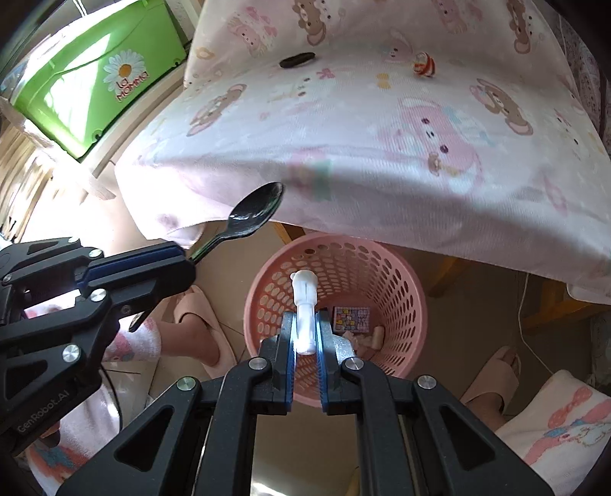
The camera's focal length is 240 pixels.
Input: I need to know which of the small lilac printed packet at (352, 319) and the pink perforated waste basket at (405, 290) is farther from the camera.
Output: the small lilac printed packet
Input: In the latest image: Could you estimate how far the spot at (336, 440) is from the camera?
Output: ~38.8cm
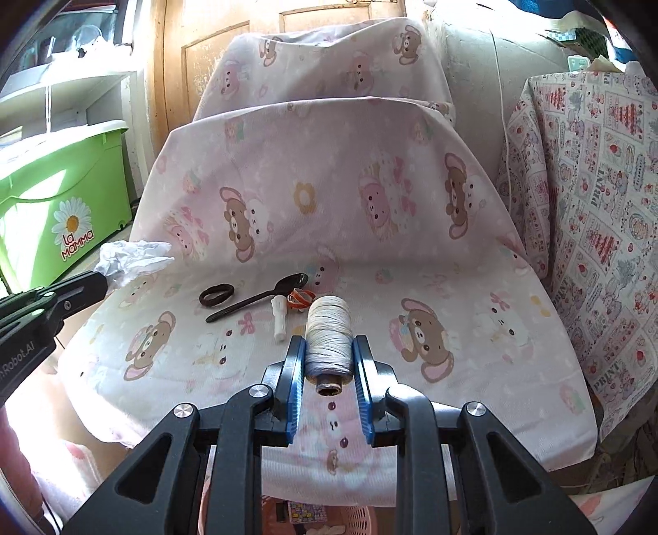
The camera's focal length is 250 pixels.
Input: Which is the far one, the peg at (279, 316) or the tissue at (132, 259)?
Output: the peg
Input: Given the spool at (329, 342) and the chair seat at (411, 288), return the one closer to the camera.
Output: the spool
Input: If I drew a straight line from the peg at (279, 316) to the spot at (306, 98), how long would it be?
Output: ~36.1cm
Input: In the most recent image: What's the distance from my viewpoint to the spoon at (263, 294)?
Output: ~25.7cm
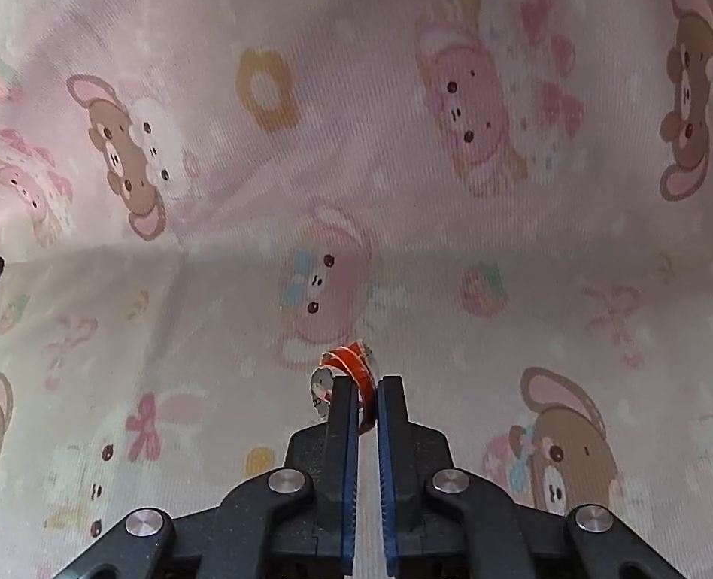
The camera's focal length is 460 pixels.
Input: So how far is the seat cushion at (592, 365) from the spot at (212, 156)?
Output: ~18.6cm
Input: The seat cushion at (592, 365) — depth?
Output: ~17.0cm
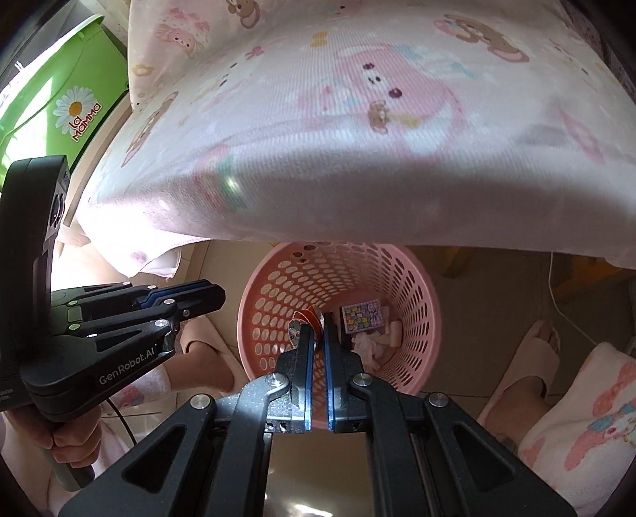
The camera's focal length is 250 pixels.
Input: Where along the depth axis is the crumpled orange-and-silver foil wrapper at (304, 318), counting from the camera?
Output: ~12.8cm
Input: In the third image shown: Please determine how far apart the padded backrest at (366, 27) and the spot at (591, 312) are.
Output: ~15.0cm
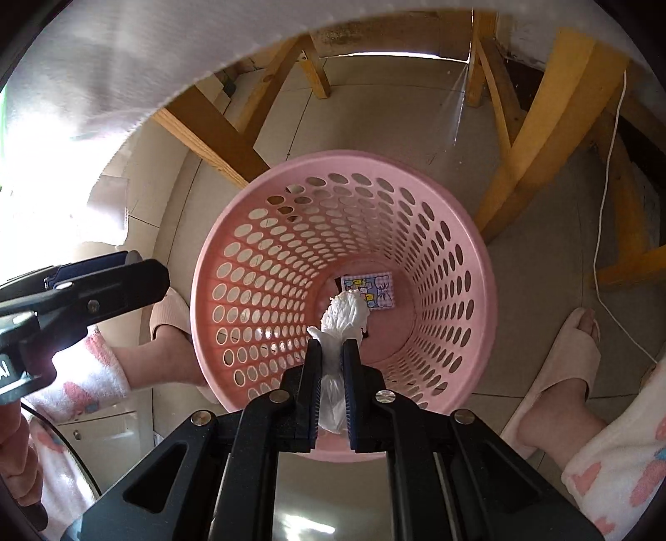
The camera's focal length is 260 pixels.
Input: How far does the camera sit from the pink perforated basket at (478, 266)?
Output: ~15.2cm
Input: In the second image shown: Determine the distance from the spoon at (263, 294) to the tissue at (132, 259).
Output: ~14.2cm
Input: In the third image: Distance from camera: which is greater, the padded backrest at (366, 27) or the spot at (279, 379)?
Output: the spot at (279, 379)
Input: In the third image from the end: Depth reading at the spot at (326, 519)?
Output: ~7.5cm
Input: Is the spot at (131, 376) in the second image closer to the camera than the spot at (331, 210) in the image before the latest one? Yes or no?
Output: no
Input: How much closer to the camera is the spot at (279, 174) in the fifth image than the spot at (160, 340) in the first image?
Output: 13.5cm
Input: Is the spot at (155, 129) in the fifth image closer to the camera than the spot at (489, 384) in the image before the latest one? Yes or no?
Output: no
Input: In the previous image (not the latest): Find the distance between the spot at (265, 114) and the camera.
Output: ~8.5cm
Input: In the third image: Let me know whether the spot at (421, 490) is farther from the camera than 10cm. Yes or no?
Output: no
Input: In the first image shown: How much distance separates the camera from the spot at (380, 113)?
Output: ~12.5cm
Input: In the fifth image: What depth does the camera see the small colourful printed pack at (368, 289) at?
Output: ~35.8cm
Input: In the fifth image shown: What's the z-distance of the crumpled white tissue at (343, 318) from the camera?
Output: ~14.8cm
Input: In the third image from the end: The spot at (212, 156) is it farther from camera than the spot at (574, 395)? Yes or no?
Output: yes
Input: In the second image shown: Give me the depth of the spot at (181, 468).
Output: ~4.3cm
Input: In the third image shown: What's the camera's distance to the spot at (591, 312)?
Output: ~18.6cm
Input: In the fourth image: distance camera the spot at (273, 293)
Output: ~34.9cm
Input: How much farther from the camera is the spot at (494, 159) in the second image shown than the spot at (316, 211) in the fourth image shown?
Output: 28.8cm
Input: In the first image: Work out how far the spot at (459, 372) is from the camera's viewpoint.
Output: ~37.5cm
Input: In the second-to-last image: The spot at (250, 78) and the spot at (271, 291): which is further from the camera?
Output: the spot at (271, 291)
